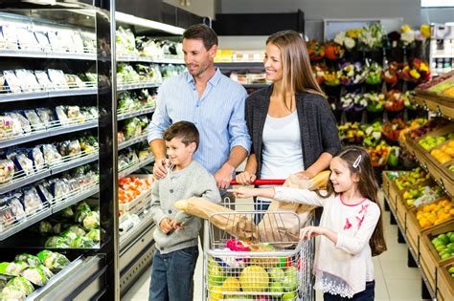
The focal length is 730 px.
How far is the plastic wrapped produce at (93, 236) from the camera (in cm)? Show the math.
Edges: (85, 235), (100, 235)
Actual size ≈ 9.7 cm
Size in the image = 100 − 85 = 15 px
Distance from the camera = focal length × actual size / size in the image = 730 × 9.7 / 15 = 472.1 cm
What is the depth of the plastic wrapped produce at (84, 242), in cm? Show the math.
Edges: (70, 243), (95, 243)
Actual size ≈ 15.6 cm
Size in the image = 95 − 70 = 25 px
Distance from the camera = focal length × actual size / size in the image = 730 × 15.6 / 25 = 455.5 cm
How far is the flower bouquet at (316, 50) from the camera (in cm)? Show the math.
Edges: (314, 40), (314, 60)
Actual size ≈ 30.1 cm
Size in the image = 60 − 40 = 20 px
Distance from the camera = focal length × actual size / size in the image = 730 × 30.1 / 20 = 1098.7 cm
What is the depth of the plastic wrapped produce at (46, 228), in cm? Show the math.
Edges: (38, 227), (52, 227)
Actual size ≈ 8.8 cm
Size in the image = 52 − 38 = 14 px
Distance from the camera = focal length × actual size / size in the image = 730 × 8.8 / 14 = 458.9 cm
